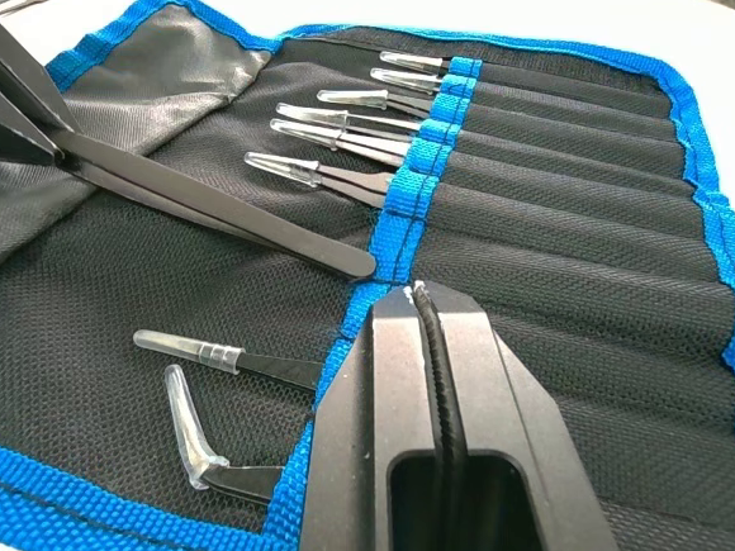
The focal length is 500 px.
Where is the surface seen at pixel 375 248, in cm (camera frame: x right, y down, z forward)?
(0.2, -0.7, 13.3)

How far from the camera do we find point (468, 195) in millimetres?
148

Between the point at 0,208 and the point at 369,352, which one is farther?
the point at 0,208

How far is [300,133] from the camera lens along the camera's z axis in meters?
0.169

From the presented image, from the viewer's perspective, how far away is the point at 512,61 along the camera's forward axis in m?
0.210

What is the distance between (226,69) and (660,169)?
16.9cm

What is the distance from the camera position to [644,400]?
10.7cm

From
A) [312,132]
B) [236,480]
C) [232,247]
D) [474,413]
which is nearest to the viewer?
[474,413]

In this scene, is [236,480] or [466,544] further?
[236,480]

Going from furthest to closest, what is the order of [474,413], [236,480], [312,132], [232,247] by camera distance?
[312,132] → [232,247] → [236,480] → [474,413]

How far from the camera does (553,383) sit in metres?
0.109

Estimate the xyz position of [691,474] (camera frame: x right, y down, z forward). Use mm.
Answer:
(63, 39, 96)

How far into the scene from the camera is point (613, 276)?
0.124m

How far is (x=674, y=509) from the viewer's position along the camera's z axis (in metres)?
0.092

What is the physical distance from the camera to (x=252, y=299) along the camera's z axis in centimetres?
12.3

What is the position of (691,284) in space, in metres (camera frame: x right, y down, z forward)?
(0.081, 0.002, 0.124)

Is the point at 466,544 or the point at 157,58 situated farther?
the point at 157,58

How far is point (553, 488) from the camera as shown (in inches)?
2.15

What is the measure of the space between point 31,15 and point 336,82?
168 mm

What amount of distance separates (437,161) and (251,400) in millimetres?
95

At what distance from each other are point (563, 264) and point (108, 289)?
0.378 ft

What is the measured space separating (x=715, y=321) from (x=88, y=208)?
16.3cm
